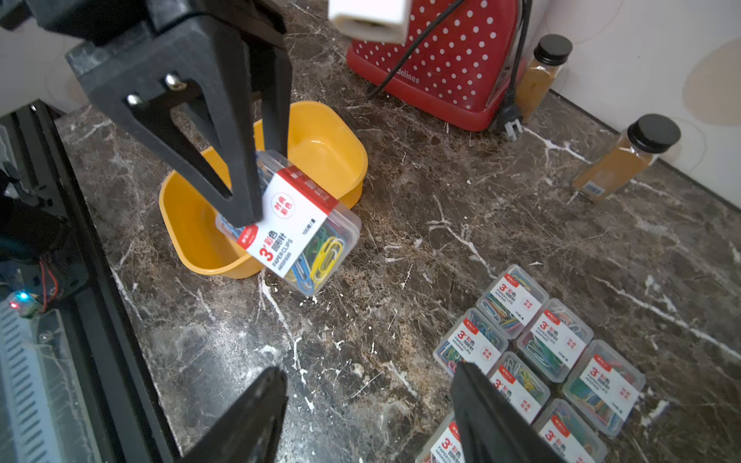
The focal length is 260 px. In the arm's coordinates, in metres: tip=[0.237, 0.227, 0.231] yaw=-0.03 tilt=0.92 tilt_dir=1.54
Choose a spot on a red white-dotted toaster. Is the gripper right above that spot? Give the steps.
Red white-dotted toaster: pixel (441, 68)
Spot straight below the gripper: (372, 370)
Error right in the picture ≈ 0.097 m
Error up in the picture ≈ 0.354 m
Picture right, in the arm's axes = (cos(yaw), sin(yaw)) = (cos(-0.03), sin(-0.03)) = (1.000, -0.030)
Picture up, in the arm's axes = (-sin(yaw), cos(yaw)) = (0.030, 1.000)
Move = error right · picture right + error up · picture up = 0.097 · (1.000, -0.030) + 0.354 · (0.030, 1.000) = (0.108, 0.351) m
Target = tip + move = (0.237, 0.227) + (0.108, 0.351) = (0.345, 0.578) m
Distance to move = √(0.108² + 0.351²) = 0.367 m
Lined up (within 0.02 m)? 0.367 ≥ 0.02, so no
